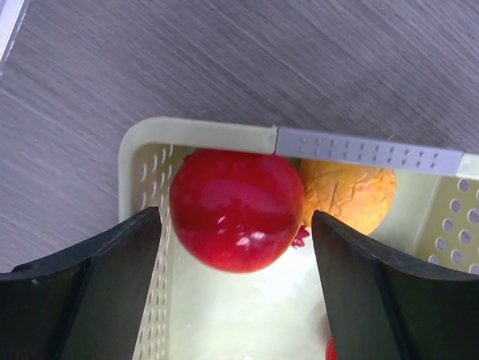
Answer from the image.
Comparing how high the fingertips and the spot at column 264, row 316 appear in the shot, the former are higher.
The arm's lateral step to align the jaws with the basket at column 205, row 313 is 2.8 centimetres left.
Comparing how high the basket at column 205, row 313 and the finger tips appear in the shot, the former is lower.
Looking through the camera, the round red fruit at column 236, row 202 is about 13.6 centimetres away.
